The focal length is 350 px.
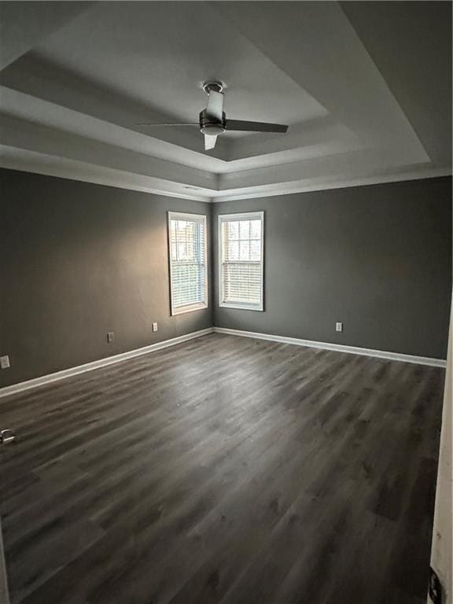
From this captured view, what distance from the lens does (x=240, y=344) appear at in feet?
18.8

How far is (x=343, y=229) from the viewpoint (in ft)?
16.7

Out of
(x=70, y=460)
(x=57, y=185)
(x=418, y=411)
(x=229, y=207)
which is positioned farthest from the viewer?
(x=229, y=207)

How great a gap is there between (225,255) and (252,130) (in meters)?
3.64

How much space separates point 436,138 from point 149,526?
372cm

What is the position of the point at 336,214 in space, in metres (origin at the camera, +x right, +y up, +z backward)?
(1.59, 1.27, -5.12)

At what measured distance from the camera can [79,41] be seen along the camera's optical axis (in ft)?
6.94

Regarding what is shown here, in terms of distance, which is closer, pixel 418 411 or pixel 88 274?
pixel 418 411

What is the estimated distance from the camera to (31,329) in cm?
395

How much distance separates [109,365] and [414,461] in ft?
12.1

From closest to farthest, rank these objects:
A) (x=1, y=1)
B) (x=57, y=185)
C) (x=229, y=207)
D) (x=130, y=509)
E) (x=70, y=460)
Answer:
(x=1, y=1), (x=130, y=509), (x=70, y=460), (x=57, y=185), (x=229, y=207)

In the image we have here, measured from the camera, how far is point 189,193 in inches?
219

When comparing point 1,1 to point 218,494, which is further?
point 218,494

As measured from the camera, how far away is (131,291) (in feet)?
16.6

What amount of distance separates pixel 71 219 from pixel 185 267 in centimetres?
213

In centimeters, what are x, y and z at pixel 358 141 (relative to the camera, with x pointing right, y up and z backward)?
(131, 160, -350)

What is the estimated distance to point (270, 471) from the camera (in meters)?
2.46

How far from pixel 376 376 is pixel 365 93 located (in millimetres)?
3132

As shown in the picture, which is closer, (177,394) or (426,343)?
(177,394)

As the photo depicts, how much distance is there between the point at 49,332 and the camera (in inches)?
162

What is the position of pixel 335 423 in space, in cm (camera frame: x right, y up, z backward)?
(97, -108, -313)

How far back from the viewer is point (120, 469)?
249 centimetres

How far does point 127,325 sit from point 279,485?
132 inches
